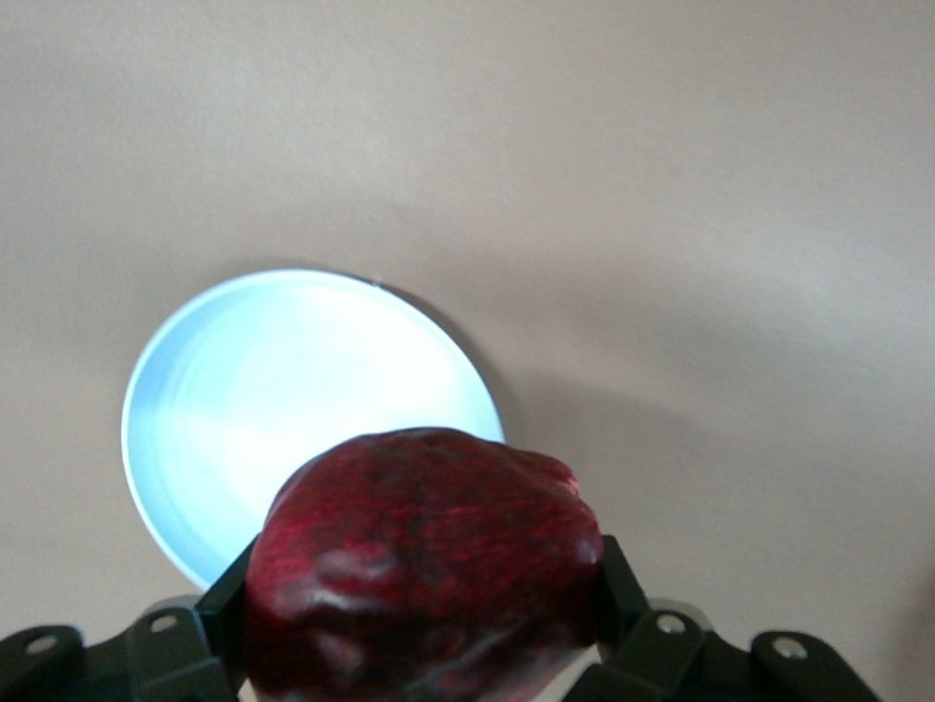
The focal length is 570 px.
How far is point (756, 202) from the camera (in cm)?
27.6
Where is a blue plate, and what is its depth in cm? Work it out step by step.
Position in the image: (284, 364)
Edge pixels: (127, 477), (435, 326)
Apparent size = √((435 − 127)² + (477 − 326)²) = 343 px
Actual size ≈ 17.9 cm
Distance from the camera = focal length × actual size / apparent size = 570 × 17.9 / 343 = 29.7 cm
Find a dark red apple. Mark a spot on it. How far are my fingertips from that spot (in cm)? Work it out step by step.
Where the fingertips would meet: pixel (436, 571), depth ≈ 16.4 cm
Dark red apple: pixel (427, 559), depth ≈ 11.1 cm
Forward = object depth − fingertip depth = 11.1 − 16.4 = -5.3 cm
Right of the fingertips ≈ 0.2 cm
Down from the fingertips ≈ -2.3 cm
Straight-line distance = √(forward² + right² + down²) = √((-5.3)² + 0.2² + (-2.3)²) = 5.8 cm
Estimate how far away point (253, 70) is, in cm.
26.7
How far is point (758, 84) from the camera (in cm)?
26.2
